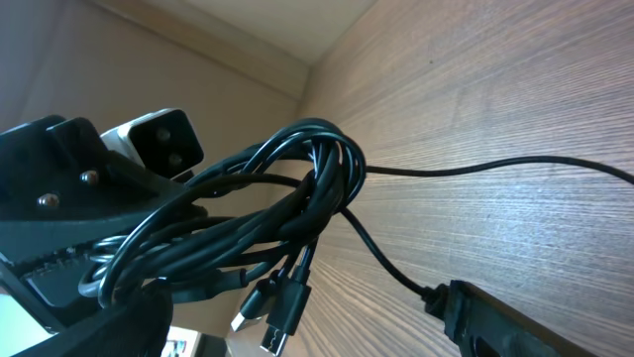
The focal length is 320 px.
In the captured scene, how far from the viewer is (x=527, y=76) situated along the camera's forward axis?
0.263m

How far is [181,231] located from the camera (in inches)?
4.01

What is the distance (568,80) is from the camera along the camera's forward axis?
0.757ft

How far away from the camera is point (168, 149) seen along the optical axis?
8.50 inches

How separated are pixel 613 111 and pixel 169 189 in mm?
260

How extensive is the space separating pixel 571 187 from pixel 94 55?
0.922m

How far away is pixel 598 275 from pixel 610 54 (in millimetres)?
145

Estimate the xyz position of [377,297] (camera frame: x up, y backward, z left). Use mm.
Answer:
(-127, -342, -69)

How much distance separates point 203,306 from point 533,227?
0.802 metres

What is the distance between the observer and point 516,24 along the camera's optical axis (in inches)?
11.46

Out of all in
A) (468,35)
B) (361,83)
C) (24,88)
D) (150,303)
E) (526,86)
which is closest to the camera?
(150,303)

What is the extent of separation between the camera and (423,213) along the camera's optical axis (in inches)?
12.63

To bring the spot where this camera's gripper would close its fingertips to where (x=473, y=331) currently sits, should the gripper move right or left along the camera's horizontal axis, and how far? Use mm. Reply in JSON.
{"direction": "right", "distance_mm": 41}

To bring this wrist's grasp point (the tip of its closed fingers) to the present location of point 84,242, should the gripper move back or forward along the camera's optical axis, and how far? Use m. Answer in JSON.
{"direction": "forward", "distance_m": 0.033}

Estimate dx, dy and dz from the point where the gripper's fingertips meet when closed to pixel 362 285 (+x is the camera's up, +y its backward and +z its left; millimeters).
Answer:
(-90, -278, -56)

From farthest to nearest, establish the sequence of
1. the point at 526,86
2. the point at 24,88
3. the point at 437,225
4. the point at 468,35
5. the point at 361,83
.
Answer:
the point at 24,88
the point at 361,83
the point at 468,35
the point at 437,225
the point at 526,86

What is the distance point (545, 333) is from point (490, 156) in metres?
0.236

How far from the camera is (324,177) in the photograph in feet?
0.359

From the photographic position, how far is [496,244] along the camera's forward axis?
0.783ft

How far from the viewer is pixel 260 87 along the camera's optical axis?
88.7 centimetres

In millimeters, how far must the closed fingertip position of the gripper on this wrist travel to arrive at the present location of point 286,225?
23

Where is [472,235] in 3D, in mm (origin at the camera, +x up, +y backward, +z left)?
(-47, -261, -129)

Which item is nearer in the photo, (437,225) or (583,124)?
(583,124)

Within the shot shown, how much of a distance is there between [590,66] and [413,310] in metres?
0.232

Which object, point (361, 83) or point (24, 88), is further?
point (24, 88)

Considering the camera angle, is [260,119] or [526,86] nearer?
[526,86]

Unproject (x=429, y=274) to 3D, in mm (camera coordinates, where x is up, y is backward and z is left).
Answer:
(-86, -287, -104)
